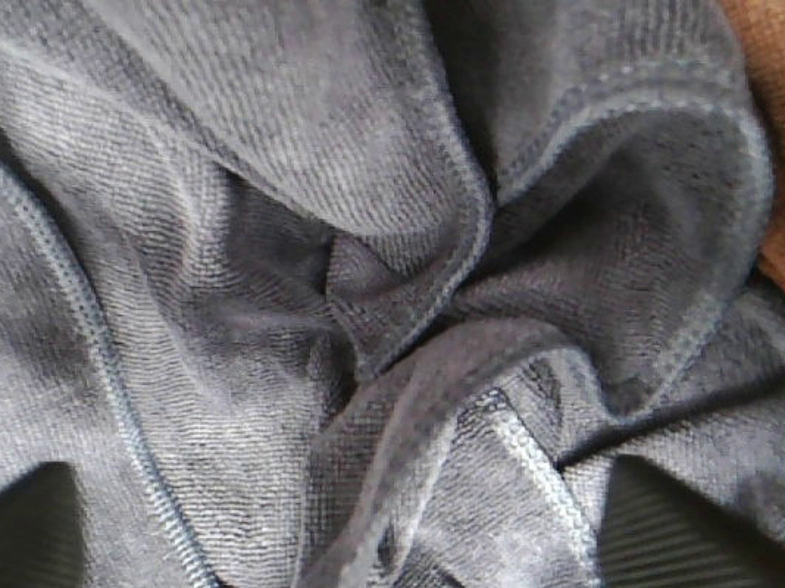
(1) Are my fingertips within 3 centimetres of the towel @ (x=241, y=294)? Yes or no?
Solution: No
